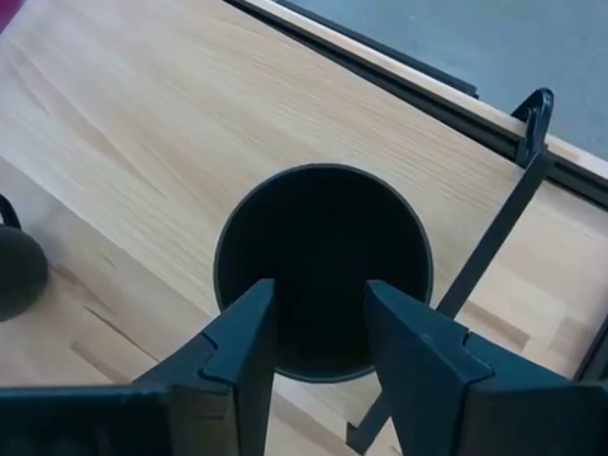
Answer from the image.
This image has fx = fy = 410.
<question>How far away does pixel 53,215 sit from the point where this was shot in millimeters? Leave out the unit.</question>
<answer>461</answer>
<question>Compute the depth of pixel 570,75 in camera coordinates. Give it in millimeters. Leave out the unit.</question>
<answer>1274</answer>
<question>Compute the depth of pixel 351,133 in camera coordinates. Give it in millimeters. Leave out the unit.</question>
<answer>282</answer>
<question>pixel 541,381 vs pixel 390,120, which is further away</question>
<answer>pixel 390,120</answer>
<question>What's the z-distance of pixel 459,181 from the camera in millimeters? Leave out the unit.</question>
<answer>269</answer>
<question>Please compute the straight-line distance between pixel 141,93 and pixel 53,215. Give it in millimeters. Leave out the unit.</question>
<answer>242</answer>
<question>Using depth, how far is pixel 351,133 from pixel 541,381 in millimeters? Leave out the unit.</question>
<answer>238</answer>
